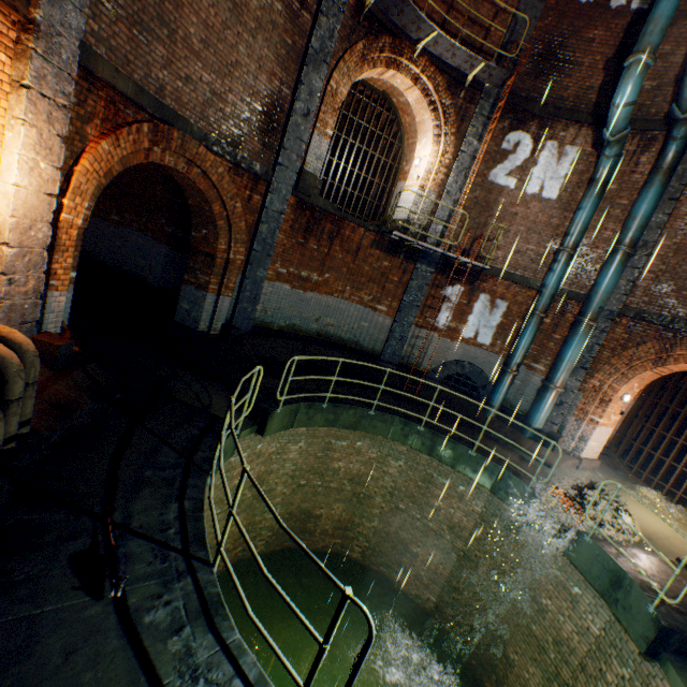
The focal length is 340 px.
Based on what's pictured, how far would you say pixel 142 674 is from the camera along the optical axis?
2576 mm

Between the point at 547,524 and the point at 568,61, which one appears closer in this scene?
the point at 547,524

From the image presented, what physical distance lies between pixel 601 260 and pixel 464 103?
6389mm

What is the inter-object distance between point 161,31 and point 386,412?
9.06 metres

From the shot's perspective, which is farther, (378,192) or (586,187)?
(378,192)

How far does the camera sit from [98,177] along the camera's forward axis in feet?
18.2

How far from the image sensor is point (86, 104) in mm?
5070

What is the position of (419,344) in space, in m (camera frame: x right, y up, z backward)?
(2.74, -0.02, -12.45)

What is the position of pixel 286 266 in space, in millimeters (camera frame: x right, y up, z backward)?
(-1740, 2325, -10406)

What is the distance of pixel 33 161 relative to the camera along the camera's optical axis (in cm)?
440

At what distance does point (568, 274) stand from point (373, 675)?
14058mm

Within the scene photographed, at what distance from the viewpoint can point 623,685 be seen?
225 inches

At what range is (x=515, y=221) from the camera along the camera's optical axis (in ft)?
36.8

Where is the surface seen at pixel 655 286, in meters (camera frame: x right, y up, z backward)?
(8.58, 1.58, -9.45)

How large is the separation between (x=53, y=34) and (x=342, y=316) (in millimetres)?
8963

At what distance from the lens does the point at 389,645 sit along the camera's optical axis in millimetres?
10555

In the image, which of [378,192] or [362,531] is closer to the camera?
[362,531]

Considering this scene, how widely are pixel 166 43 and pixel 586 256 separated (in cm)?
1169

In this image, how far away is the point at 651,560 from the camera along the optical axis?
671 cm

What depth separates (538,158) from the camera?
10.8 m

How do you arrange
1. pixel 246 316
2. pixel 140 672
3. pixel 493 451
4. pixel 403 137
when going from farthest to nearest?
pixel 403 137 > pixel 246 316 > pixel 493 451 > pixel 140 672

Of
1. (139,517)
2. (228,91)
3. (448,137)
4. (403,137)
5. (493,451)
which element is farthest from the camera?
(403,137)

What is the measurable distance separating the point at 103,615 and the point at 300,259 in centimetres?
915
